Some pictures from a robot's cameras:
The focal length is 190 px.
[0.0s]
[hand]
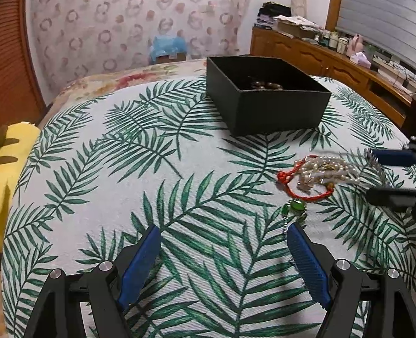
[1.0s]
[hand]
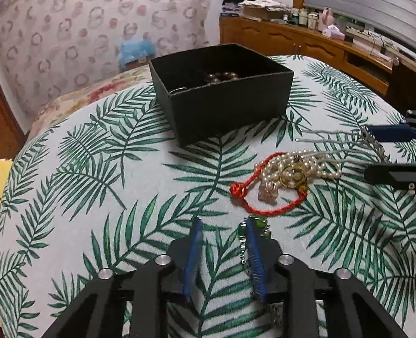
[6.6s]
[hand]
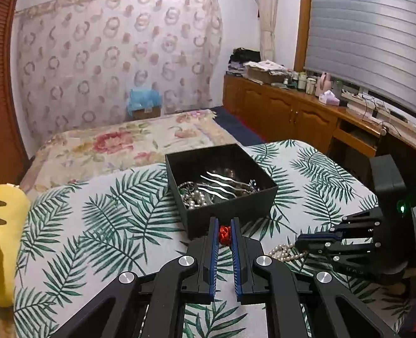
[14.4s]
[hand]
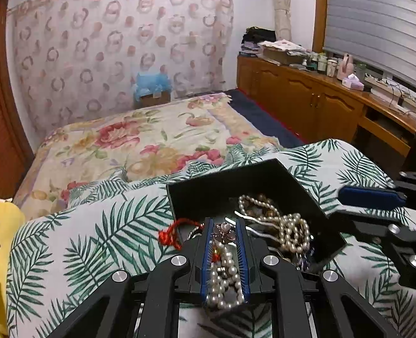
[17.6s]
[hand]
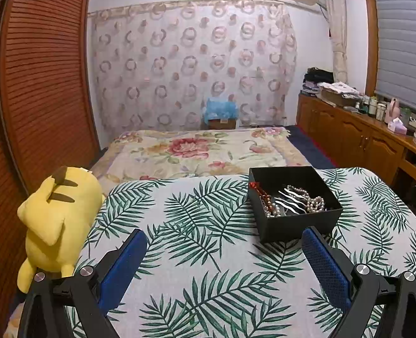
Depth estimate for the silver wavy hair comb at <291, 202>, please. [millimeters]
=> Around 304 millimetres.
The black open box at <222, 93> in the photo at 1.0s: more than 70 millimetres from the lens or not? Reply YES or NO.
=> YES.
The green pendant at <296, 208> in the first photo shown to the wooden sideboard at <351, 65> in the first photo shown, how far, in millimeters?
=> About 1423 millimetres.
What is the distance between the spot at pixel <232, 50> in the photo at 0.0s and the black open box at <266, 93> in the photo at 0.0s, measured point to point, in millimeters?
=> I'd say 2169 millimetres.
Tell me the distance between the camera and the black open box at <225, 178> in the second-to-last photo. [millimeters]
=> Approximately 201 millimetres.
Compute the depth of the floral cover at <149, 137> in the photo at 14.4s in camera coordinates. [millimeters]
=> The floral cover at <149, 137> in the photo at 14.4s sits about 932 millimetres away.
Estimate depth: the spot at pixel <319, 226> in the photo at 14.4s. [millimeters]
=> 156 millimetres from the camera.
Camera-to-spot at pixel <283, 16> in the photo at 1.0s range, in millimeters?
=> Roughly 1239 millimetres.
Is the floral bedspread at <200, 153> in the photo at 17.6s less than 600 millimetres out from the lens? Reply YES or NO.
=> NO.
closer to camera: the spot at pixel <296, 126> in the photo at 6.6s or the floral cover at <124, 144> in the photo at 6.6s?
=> The floral cover at <124, 144> in the photo at 6.6s is the nearer one.
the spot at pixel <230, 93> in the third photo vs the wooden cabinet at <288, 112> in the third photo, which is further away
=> Looks like the spot at pixel <230, 93> in the third photo.
